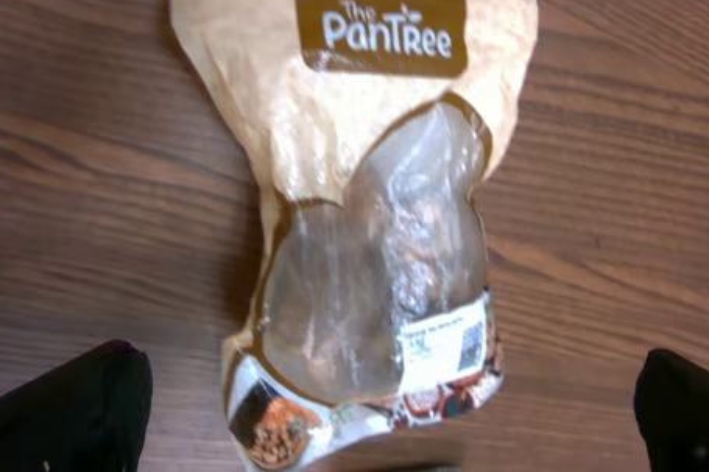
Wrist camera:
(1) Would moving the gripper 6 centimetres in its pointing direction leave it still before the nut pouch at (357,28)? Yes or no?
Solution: Yes.
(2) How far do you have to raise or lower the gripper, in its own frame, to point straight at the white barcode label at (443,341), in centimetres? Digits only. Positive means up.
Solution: -8.1
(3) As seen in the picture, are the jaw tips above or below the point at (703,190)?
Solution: Below.
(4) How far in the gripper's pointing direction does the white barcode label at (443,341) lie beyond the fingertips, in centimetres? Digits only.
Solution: 9.6
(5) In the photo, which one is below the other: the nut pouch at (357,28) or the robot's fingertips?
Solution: The robot's fingertips.
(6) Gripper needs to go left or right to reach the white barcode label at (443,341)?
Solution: right
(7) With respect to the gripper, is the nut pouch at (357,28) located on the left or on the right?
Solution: left
